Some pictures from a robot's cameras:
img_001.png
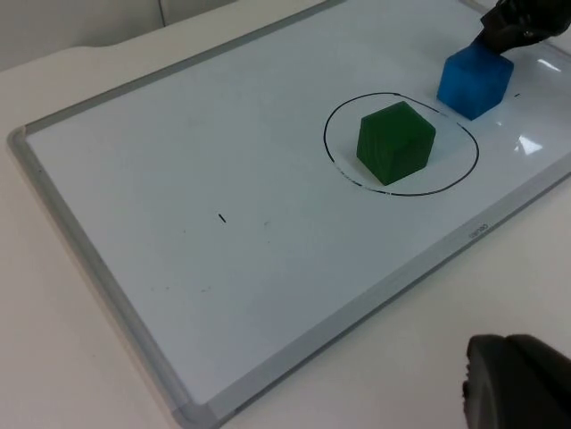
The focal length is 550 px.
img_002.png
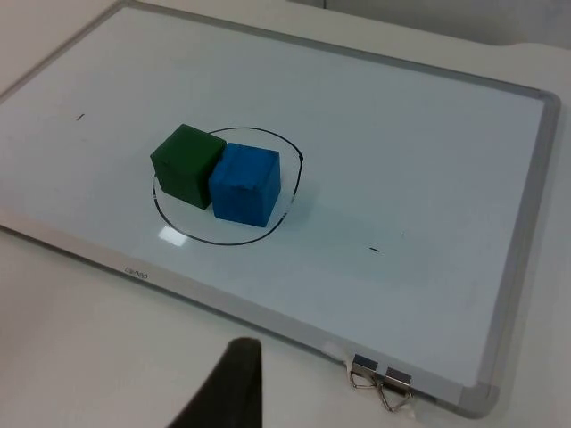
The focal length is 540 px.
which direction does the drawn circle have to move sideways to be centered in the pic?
Right

